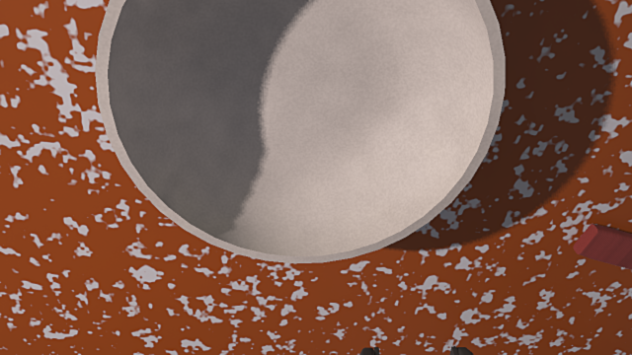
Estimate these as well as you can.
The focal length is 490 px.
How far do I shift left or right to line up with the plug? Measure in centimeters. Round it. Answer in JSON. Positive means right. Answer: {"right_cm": 9}
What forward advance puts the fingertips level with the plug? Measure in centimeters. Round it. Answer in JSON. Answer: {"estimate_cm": 8}
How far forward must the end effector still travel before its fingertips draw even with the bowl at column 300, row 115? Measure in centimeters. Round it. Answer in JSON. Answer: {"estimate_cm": 8}
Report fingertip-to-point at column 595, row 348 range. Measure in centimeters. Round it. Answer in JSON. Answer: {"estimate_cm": 18}
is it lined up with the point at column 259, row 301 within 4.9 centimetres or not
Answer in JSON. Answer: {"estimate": false}
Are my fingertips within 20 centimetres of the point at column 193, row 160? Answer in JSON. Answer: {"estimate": true}
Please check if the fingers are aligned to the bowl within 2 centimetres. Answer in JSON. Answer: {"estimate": false}
